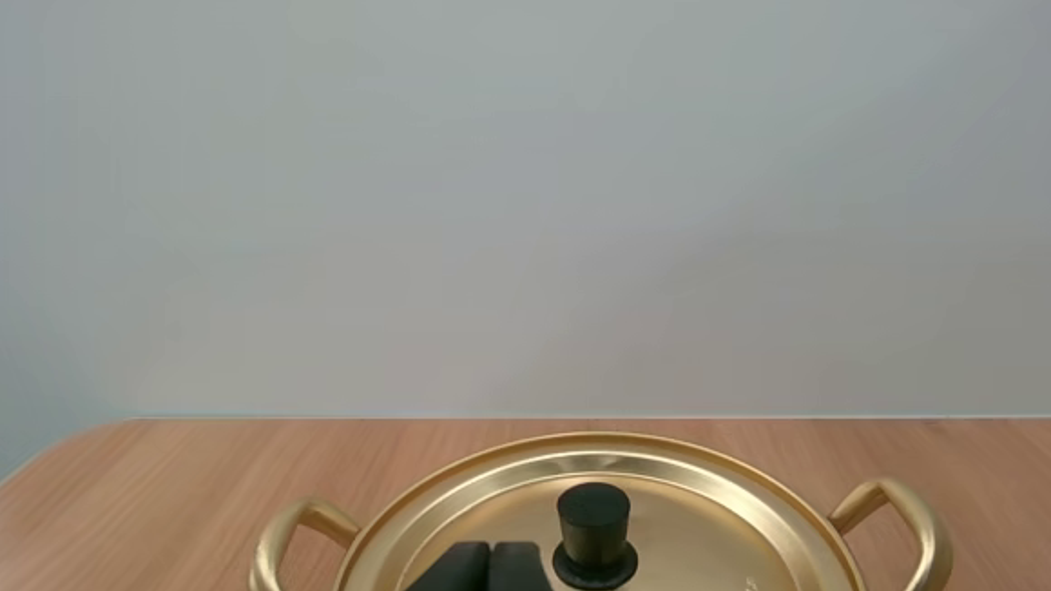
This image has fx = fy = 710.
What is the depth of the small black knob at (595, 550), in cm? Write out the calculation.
True size ≈ 3.3 cm
Endpoints: (595, 483), (595, 590)
Size in the image = 590 - 483 = 107 px
Depth = focal length × true size / size in the image = 710 × 3.3 / 107 = 21.9 cm
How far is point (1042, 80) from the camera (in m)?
0.34
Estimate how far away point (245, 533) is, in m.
0.36
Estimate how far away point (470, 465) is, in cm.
28.6
